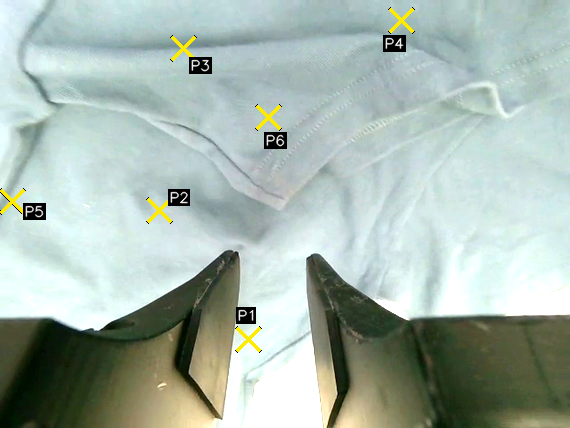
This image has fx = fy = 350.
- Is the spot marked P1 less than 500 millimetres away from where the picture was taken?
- Yes
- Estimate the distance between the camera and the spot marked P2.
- Approx. 173 millimetres
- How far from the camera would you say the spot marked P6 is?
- Approx. 150 millimetres
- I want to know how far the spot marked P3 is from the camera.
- Approx. 128 millimetres
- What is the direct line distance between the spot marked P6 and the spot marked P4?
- Approx. 66 millimetres
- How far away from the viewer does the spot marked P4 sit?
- Approx. 140 millimetres
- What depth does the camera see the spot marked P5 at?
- Approx. 161 millimetres
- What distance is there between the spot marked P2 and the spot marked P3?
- Approx. 78 millimetres
